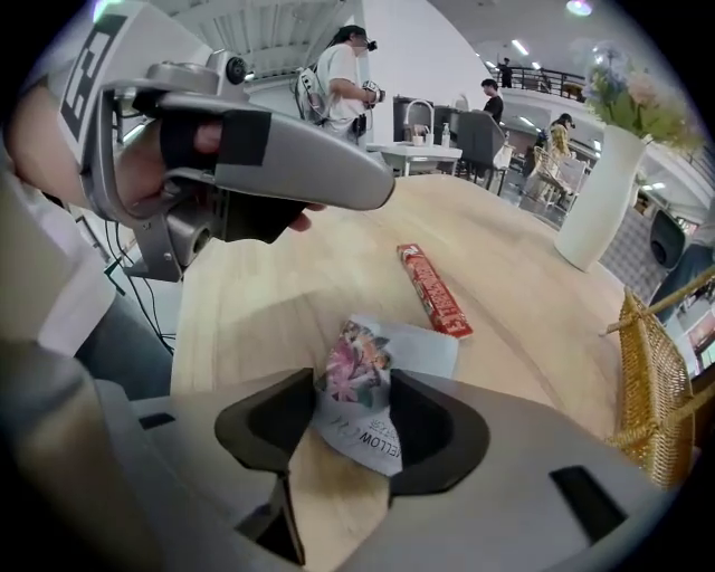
Query: Is pixel column 366, row 399 out past 1 inch from the camera?
a) No
b) Yes
Result: b
Query: Pixel column 297, row 285 and pixel column 314, row 351: which is further from the camera?
a) pixel column 297, row 285
b) pixel column 314, row 351
Result: a
Query: Tell me how far into the scene pixel column 389, row 283 sits, measured from the camera.
a) 13.3 inches
b) 6.6 inches
Result: b
Query: distance from camera to pixel column 381, row 215?
a) 19.0 inches
b) 10.8 inches
Result: b
Query: Which of pixel column 422, row 184 and pixel column 394, row 212 is at the front, depth-wise?
a) pixel column 422, row 184
b) pixel column 394, row 212
Result: b
